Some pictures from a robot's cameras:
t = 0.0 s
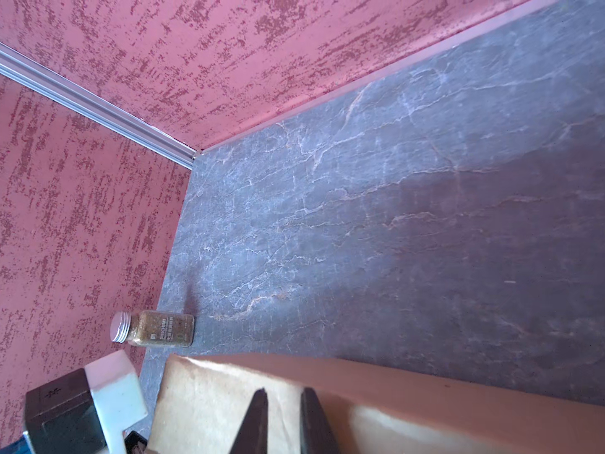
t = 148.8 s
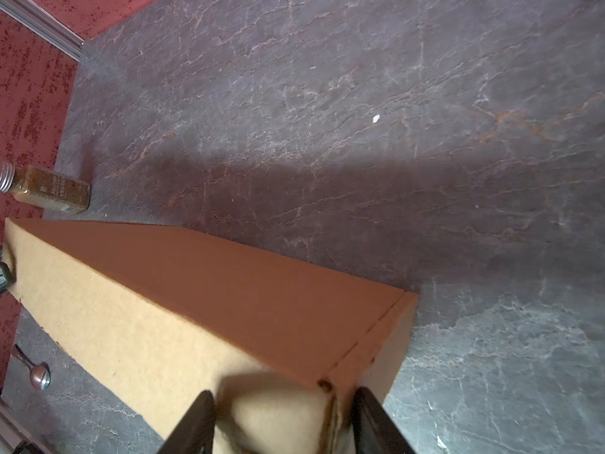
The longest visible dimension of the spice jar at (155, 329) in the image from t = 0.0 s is 12.2 cm.
